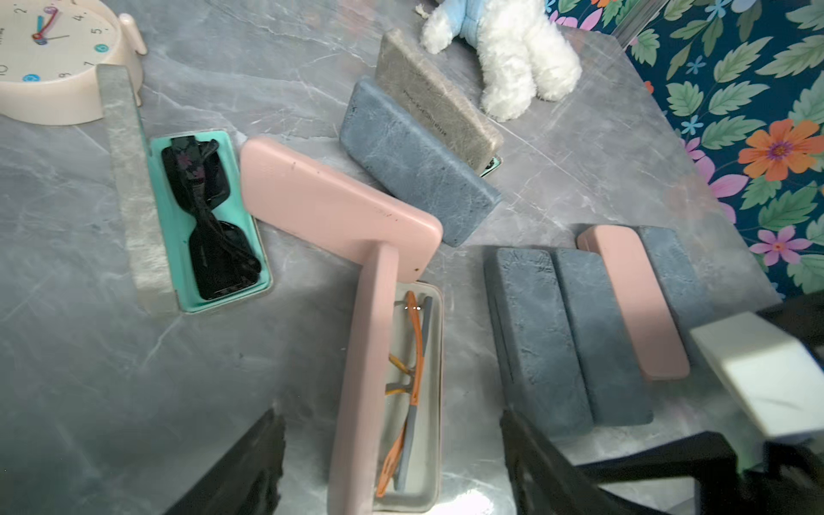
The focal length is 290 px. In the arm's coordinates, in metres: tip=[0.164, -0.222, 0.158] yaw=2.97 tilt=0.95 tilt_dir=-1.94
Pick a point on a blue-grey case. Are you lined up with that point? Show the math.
Blue-grey case: pixel (415, 165)
Spot straight below the gripper: (364, 416)
Gap right in the image ≈ 0.038 m
Gap up in the image ≈ 0.189 m
Image right, in the arm's axes = (cos(yaw), sin(yaw)) = (cos(2.97), sin(2.97)) = (-0.985, 0.171)
Image up, in the arm's axes = (-sin(yaw), cos(yaw)) = (-0.171, -0.985)
Move = gap right × image right + gap up × image up = 0.038 × (-0.985, 0.171) + 0.189 × (-0.171, -0.985) = (-0.070, -0.180) m
New position = tip + move = (0.164, -0.222) + (-0.070, -0.180) = (0.094, -0.402) m
Length of the move = √((-0.070)² + (-0.180)²) = 0.193 m
Lined up (within 0.02 m)? 0.193 ≥ 0.02, so no
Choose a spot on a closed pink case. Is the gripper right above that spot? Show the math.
Closed pink case: pixel (334, 200)
Spot straight below the gripper: (364, 416)
Gap right in the image ≈ -0.029 m
Gap up in the image ≈ 0.138 m
Image right, in the arm's axes = (cos(yaw), sin(yaw)) = (cos(2.97), sin(2.97)) = (-0.985, 0.171)
Image up, in the arm's axes = (-sin(yaw), cos(yaw)) = (-0.171, -0.985)
Move = gap right × image right + gap up × image up = -0.029 × (-0.985, 0.171) + 0.138 × (-0.171, -0.985) = (0.005, -0.141) m
New position = tip + move = (0.164, -0.222) + (0.005, -0.141) = (0.169, -0.363) m
Length of the move = √(0.005² + (-0.141)²) = 0.141 m
Lined up (within 0.02 m)? 0.141 ≥ 0.02, so no
